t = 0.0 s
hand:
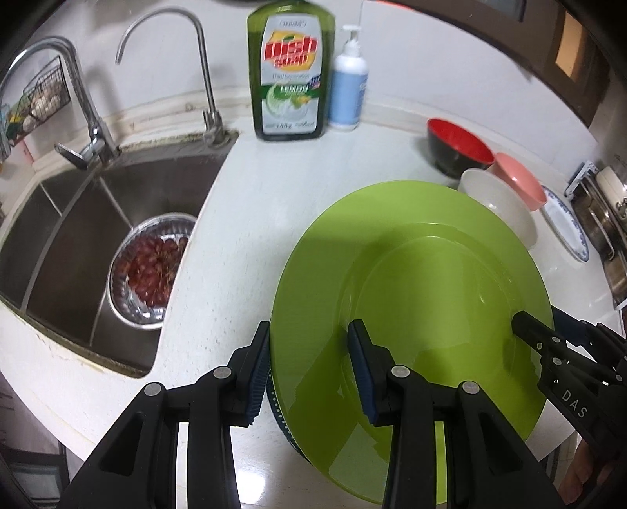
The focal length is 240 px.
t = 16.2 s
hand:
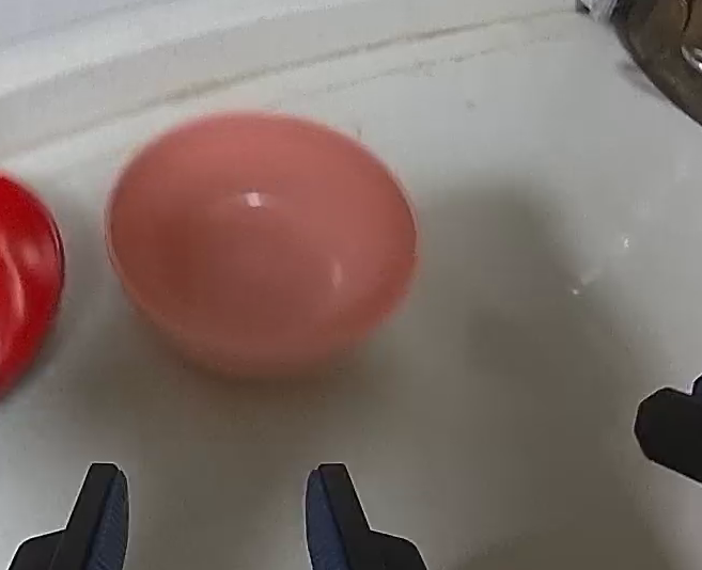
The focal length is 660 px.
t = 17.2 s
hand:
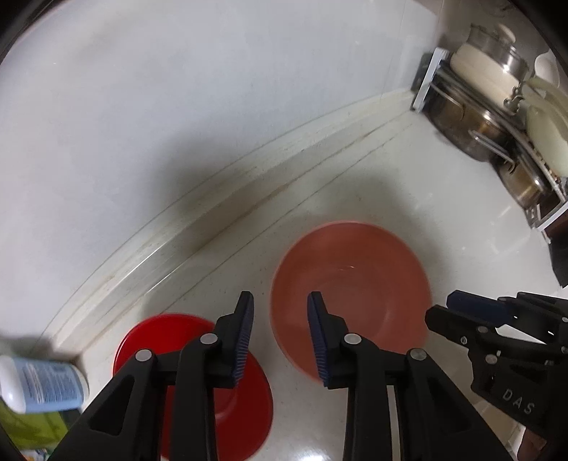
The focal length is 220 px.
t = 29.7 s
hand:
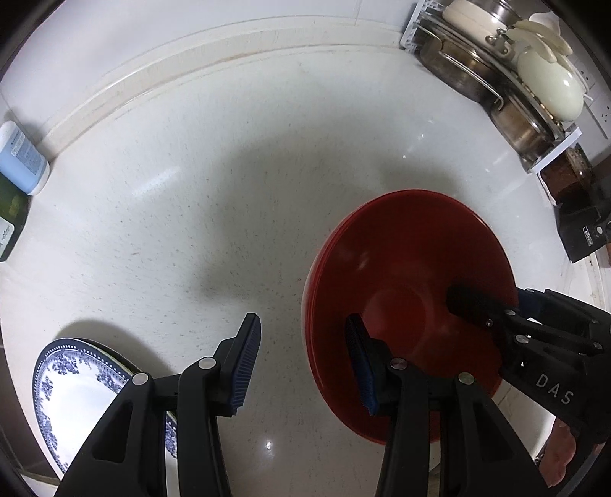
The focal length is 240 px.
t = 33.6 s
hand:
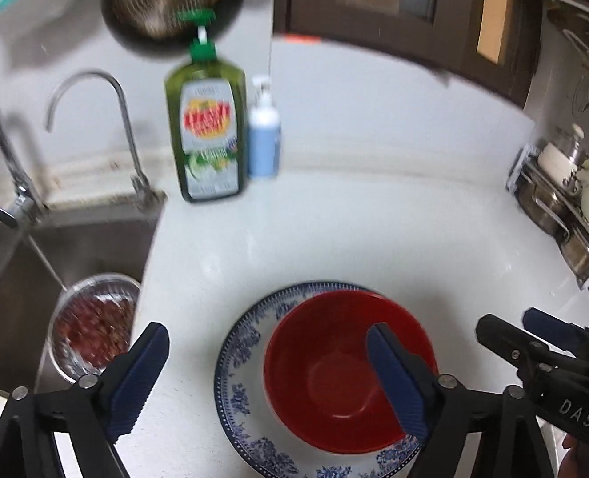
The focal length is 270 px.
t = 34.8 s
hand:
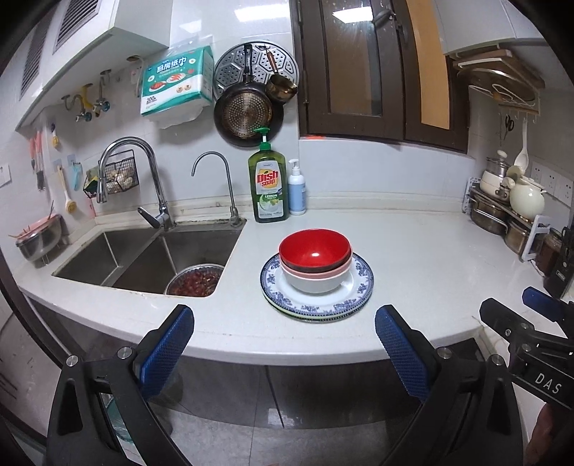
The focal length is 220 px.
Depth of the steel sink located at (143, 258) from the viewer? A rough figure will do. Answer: 594 mm
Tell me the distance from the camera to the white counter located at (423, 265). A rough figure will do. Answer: 431 mm
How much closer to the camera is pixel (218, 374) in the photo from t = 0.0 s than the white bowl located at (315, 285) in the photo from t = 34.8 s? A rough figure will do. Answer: 261 mm
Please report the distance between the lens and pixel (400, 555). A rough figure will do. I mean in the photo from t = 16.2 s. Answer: 92 mm
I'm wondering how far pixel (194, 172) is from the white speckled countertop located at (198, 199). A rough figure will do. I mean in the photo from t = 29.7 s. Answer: 29 mm
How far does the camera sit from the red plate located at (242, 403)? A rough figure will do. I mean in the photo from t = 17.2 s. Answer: 125 mm
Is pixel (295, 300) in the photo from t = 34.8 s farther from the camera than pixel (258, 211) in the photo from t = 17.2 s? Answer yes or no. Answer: yes
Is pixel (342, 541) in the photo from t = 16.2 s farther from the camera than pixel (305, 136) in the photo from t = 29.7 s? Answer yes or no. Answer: no
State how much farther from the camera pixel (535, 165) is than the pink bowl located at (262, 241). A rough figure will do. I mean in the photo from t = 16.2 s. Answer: 94 mm
